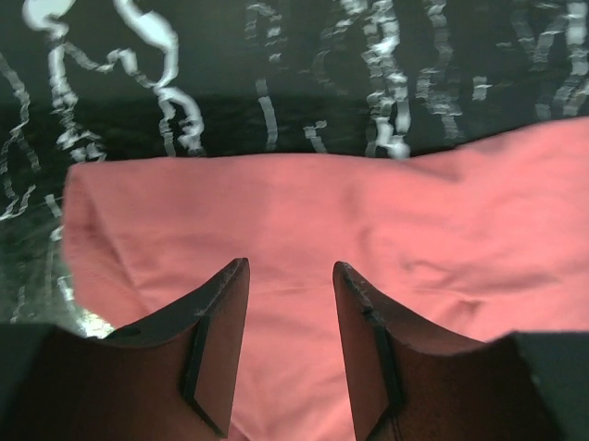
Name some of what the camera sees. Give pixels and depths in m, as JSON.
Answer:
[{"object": "cloth", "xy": [415, 211], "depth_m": 0.239}]

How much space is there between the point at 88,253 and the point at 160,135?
70 millimetres

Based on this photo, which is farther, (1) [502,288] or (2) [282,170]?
(1) [502,288]

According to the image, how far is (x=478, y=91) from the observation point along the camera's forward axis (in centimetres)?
25.4

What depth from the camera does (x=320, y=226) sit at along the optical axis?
0.22m

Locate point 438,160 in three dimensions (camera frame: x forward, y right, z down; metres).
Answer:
(0.239, 0.096, -0.040)

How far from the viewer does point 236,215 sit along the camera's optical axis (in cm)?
20.2

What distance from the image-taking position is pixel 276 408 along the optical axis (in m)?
0.23

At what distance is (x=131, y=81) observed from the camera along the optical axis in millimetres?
183

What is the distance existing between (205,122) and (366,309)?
14.6cm

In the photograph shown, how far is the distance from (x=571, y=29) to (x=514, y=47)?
5.9cm

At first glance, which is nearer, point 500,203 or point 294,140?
point 294,140

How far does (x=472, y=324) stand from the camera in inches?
10.94

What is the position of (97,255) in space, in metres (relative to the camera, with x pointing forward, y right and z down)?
(0.178, -0.098, 0.017)

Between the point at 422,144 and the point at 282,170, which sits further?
the point at 422,144

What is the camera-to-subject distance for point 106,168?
17.6 cm

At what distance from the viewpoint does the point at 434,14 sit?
0.23 m

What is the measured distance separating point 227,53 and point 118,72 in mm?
57
